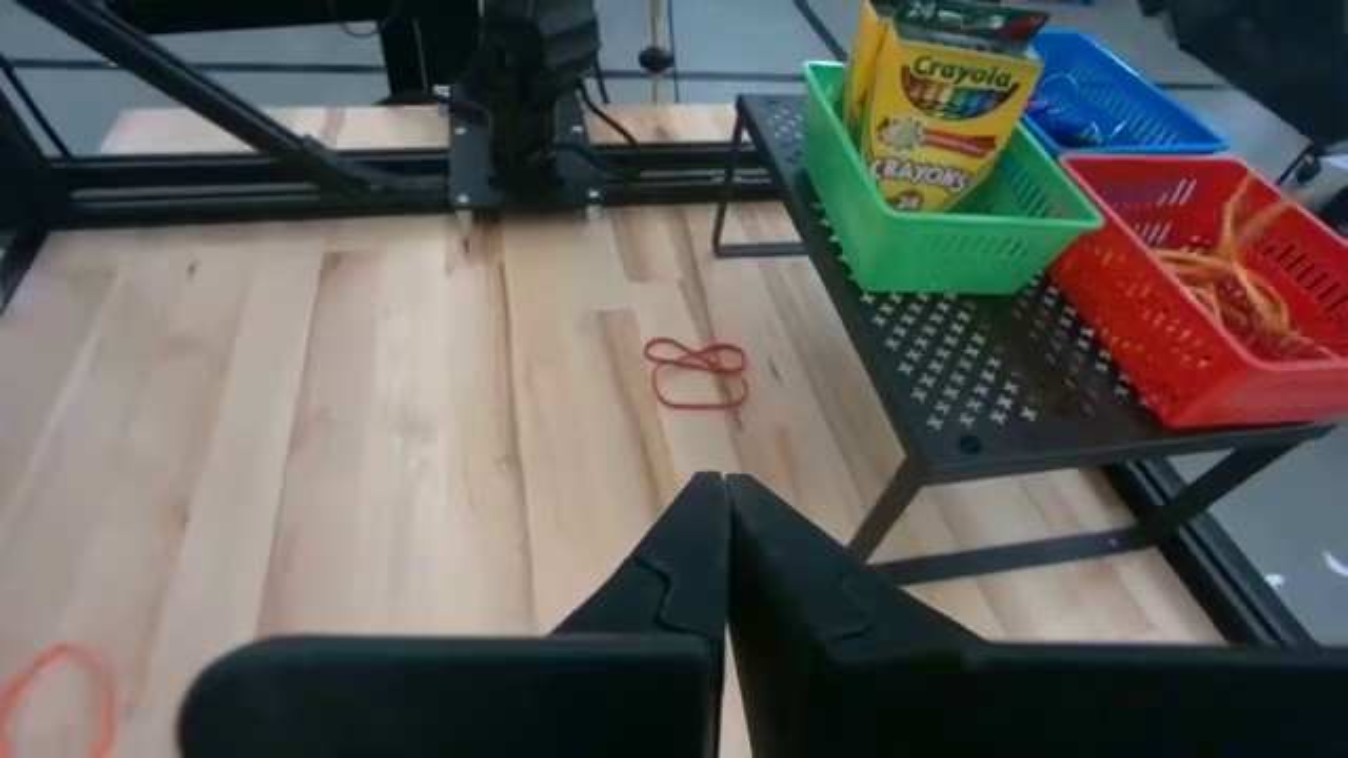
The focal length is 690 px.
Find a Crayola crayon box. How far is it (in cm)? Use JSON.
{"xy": [942, 70], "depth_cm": 32.8}
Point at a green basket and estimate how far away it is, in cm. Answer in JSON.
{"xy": [976, 249], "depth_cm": 32.2}
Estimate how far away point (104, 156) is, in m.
0.544
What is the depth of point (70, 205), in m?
0.511
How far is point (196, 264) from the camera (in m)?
0.505
